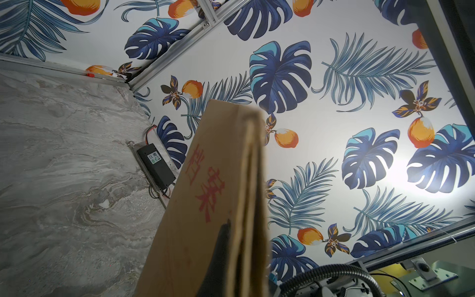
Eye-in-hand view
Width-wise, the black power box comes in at 0.060 metres.
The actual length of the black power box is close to 0.139 metres.
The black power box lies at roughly 0.524 metres from the camera.
